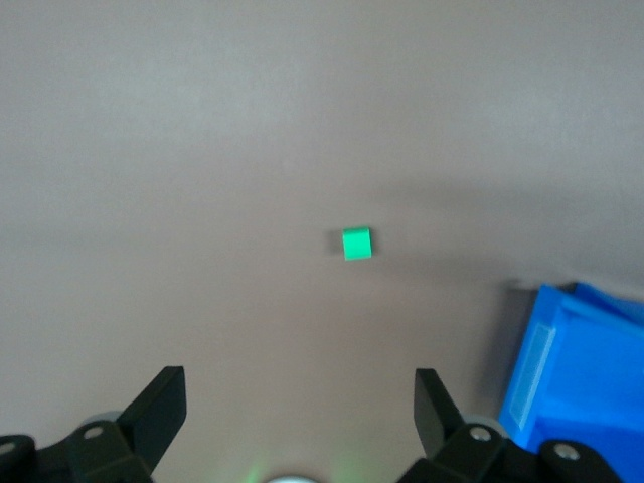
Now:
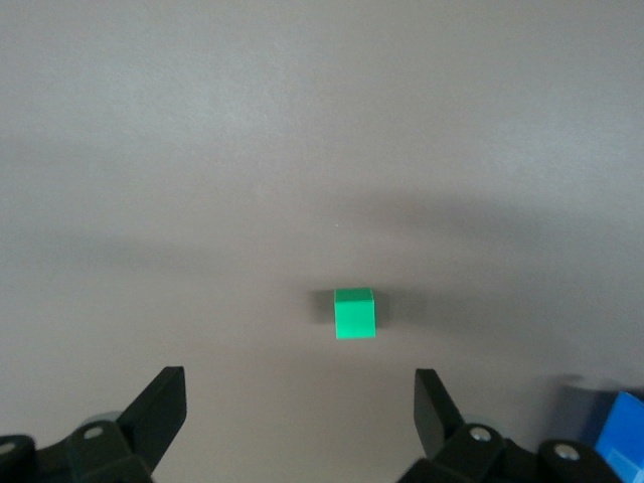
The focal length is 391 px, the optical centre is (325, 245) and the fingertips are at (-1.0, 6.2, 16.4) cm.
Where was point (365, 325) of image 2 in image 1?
[364, 251]
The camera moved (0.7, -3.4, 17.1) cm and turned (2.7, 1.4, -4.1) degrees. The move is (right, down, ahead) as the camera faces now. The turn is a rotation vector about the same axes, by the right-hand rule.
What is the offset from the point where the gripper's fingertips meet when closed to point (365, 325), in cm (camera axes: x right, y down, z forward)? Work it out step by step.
Same point in image 1: (364, 251)
Lens distortion: small
With the camera's turn undone = (364, 251) rotated by (-2.7, -1.4, 4.1) degrees = (353, 272)
Parallax in y = 272 − 325 = -53 px
Pixels from centre = 272 − 245 = 27 px
Depth = (focal length × move down − pixels from centre × move ahead) / parallax = (391 × (-3.4) − 27 × 17.1) / (-53) = (-1329.4 − 461.7) / (-53) = -1791.1 / (-53) = 33.8 cm
Right of the camera = (x − centre x) × depth / focal length = (365 − 325) × 33.8 / 391 = 3.5 cm
Down from the camera = (y − centre y) × depth / focal length = (325 − 245) × 33.8 / 391 = 6.9 cm
From the fingertips = (right, down, depth) − fingertips = (3.5, 6.9, 33.8) − (-1.0, 6.2, 16.4) = (4.5, 0.7, 17.4) cm
Would closing now pinch that exact spot? no
